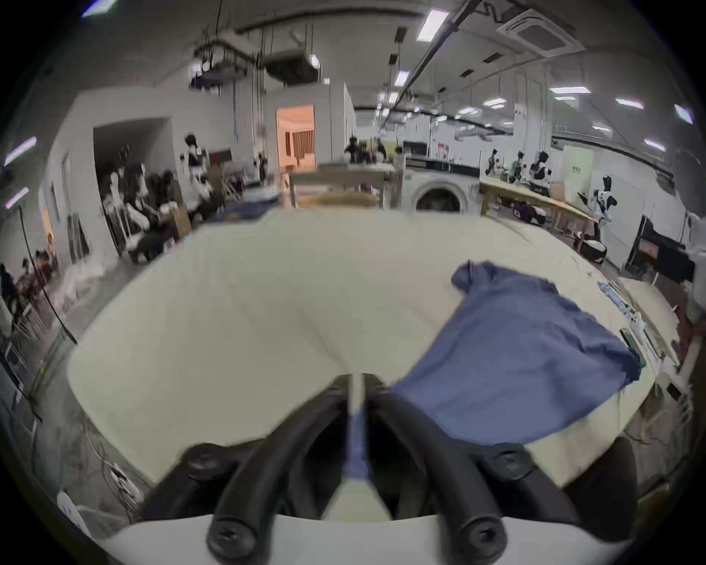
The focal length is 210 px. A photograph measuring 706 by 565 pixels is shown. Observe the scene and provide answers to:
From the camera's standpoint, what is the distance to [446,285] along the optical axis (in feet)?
1.470

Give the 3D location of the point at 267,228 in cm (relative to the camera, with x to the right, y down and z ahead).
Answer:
(-32.2, -20.4, 73.1)

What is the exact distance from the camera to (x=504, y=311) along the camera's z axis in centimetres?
36.1

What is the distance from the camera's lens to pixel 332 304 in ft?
1.283

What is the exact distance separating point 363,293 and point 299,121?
21.430ft

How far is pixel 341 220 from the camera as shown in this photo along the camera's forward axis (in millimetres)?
809

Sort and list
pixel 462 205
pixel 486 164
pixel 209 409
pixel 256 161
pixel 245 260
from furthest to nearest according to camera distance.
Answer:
pixel 486 164
pixel 256 161
pixel 462 205
pixel 245 260
pixel 209 409

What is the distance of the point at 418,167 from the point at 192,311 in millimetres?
1438

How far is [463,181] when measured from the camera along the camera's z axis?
1246 mm

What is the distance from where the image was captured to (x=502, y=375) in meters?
0.249

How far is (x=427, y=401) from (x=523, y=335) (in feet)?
0.811

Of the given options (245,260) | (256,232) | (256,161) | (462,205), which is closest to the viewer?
(245,260)

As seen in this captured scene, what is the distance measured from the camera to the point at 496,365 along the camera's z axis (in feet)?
0.865

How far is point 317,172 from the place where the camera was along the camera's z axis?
1.331 metres

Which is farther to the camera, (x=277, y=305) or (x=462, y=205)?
(x=462, y=205)

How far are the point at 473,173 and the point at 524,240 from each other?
750 millimetres

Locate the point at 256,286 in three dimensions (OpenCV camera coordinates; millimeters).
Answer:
(-213, 7, 432)

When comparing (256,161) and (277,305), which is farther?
(256,161)

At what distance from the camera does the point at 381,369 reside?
277mm

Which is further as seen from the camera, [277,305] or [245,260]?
[245,260]

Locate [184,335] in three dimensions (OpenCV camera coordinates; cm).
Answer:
(-31.5, 9.8, 30.1)

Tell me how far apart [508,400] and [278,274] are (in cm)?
50.9

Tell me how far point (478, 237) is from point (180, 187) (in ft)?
16.698
